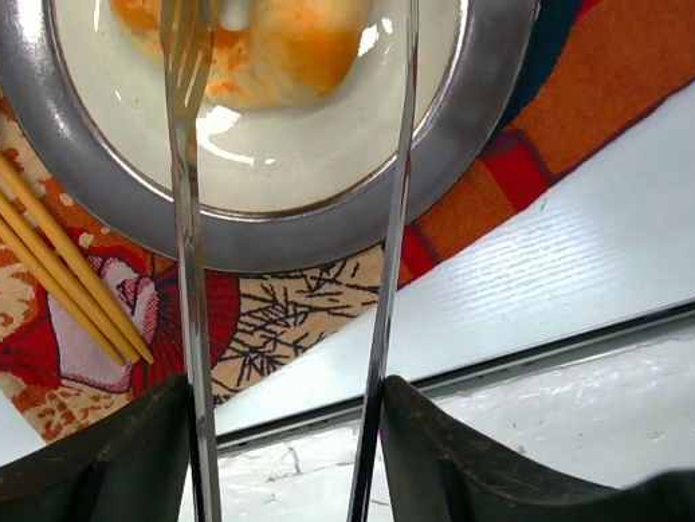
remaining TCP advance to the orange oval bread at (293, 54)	13 centimeters.
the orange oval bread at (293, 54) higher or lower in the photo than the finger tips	Higher.
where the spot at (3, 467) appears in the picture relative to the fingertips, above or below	Below.
